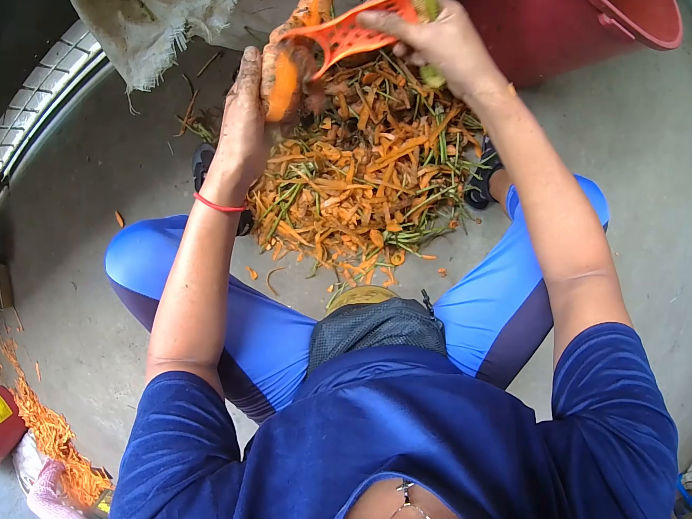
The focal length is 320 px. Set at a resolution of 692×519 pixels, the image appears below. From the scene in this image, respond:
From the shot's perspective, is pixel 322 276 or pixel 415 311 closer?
pixel 415 311

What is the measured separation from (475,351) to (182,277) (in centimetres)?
37.1

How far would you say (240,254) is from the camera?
0.835 meters

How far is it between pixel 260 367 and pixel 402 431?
245mm

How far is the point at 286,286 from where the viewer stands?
86.1cm

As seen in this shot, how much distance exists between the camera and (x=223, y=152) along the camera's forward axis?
10.72 inches

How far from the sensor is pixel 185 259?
0.285 m

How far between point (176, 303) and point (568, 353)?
0.363 m

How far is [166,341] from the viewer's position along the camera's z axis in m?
0.278

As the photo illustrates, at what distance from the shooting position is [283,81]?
262 mm

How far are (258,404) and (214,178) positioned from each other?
30.4 centimetres

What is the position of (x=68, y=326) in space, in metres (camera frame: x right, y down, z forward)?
(-1.076, 0.250, 0.894)

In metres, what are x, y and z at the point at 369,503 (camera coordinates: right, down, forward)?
(0.018, 0.153, 0.161)

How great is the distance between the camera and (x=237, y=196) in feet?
0.975

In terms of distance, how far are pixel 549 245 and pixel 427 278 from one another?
1.878 ft

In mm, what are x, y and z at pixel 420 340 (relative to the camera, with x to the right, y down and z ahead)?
(102, 108, 420)

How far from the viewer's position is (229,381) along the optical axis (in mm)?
401

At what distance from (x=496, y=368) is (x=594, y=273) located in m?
0.209

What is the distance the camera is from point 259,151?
0.290 m

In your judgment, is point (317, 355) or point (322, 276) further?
point (322, 276)
